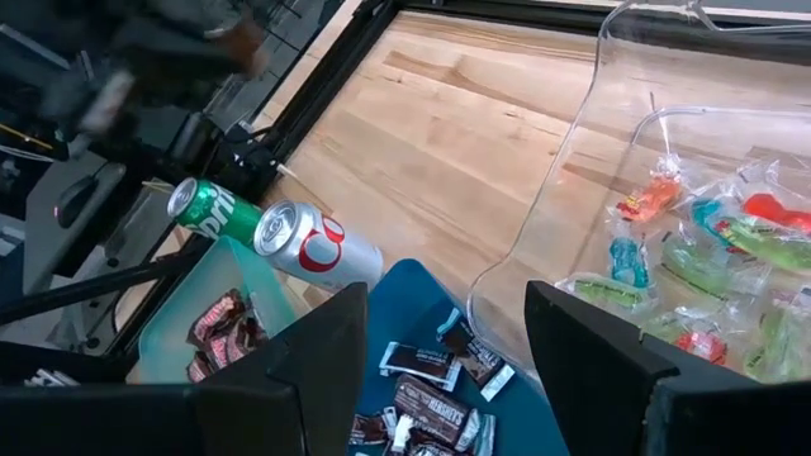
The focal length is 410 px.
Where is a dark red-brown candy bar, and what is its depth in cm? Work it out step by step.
Pixel: (446, 418)
Opposite edges: (395, 392), (474, 435)
Apparent size = √((474 − 395)² + (435 − 392)²) = 90 px
Actual size ≈ 7.3 cm
Distance from the camera = focal length × actual size / apparent size = 410 × 7.3 / 90 = 33.3 cm
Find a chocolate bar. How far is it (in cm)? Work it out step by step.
Pixel: (491, 373)
Opposite edges: (443, 324), (502, 387)
Apparent size = √((502 − 443)² + (387 − 324)²) = 86 px
Actual size ≈ 7.2 cm
Distance from the camera = focal length × actual size / apparent size = 410 × 7.2 / 86 = 34.3 cm
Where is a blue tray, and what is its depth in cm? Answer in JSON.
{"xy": [412, 304], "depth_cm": 37.2}
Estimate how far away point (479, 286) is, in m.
0.364
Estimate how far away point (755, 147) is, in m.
0.288
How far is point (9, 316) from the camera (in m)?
0.514
